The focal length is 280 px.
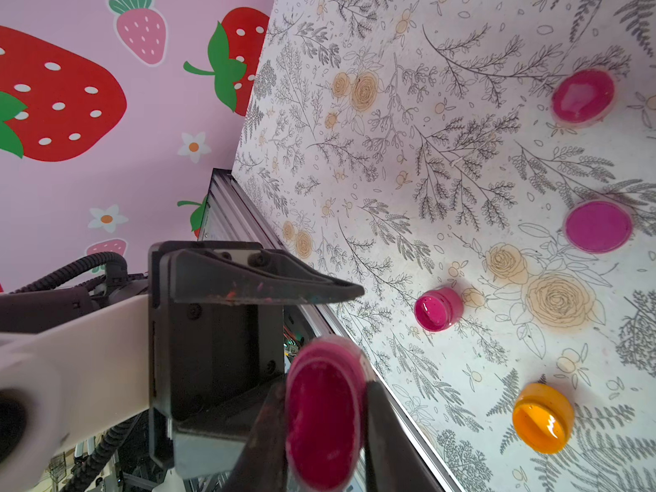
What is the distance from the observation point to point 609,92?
173 millimetres

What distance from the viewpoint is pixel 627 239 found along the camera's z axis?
0.173 m

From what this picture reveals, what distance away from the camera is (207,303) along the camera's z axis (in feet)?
0.433

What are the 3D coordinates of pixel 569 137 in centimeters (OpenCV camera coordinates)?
(16.8, -7.1, 19.5)

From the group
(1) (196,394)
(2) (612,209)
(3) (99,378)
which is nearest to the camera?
(3) (99,378)

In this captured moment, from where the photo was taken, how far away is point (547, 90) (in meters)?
0.202

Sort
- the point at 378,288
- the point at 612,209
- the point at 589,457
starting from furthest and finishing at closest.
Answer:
the point at 378,288, the point at 589,457, the point at 612,209

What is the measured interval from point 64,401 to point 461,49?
323 mm

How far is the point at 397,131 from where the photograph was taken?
287mm

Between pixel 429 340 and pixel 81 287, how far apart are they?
0.914ft

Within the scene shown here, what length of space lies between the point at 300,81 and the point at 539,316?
37.5 cm

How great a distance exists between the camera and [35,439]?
0.075 meters

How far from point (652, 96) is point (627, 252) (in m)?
0.088

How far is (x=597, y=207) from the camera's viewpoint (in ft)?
0.591

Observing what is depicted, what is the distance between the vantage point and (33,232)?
1.561 ft

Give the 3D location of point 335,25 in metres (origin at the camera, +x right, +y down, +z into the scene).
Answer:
(0.009, -0.250, 0.337)

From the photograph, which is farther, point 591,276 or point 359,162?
point 359,162

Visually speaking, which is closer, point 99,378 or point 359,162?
point 99,378

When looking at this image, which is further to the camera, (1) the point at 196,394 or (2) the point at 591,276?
(2) the point at 591,276

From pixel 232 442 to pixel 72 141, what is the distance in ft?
1.766

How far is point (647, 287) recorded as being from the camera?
174 mm

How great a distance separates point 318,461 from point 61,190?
1.992 feet

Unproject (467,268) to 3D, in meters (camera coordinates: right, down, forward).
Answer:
(0.123, 0.018, 0.247)
